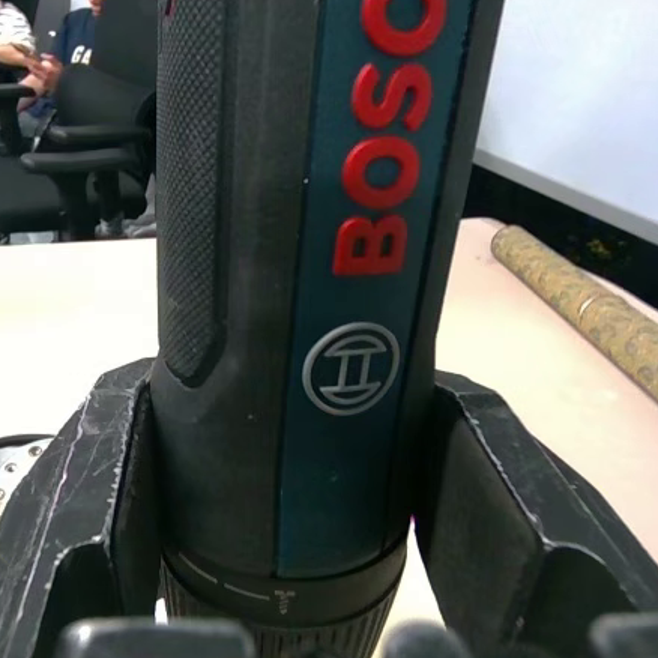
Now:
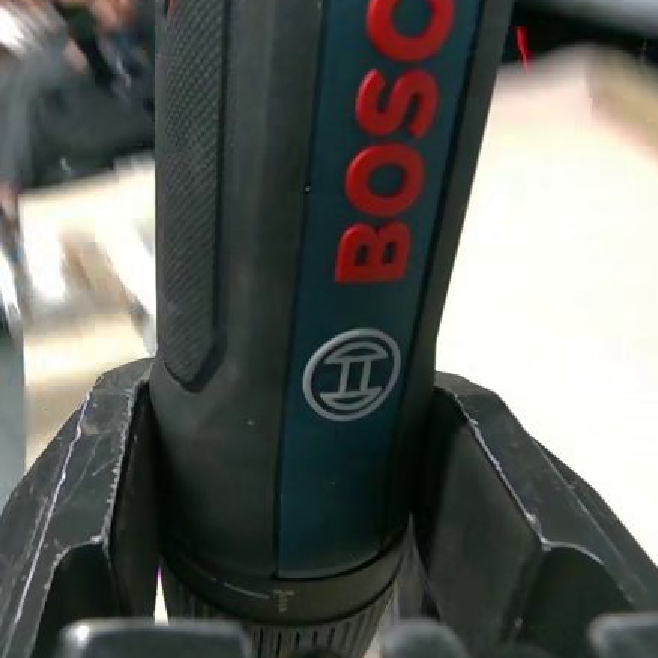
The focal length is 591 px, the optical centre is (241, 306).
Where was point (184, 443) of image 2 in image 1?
on the gripper
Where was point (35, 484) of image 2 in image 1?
on the gripper
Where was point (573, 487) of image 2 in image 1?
on the gripper
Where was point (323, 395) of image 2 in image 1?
moved
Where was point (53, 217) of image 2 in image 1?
out of view
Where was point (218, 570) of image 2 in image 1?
on the gripper
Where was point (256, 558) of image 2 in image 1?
on the gripper
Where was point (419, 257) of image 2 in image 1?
on the gripper
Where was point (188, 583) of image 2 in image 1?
on the gripper
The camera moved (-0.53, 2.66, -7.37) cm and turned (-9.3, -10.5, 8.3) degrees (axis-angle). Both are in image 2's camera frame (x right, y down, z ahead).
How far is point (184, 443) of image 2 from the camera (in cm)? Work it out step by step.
Same point in image 1: it moves with the camera, so can't triangulate
Depth: about 7.1 cm
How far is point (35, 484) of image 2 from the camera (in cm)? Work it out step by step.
Same point in image 1: it moves with the camera, so can't triangulate
Depth: about 6.3 cm
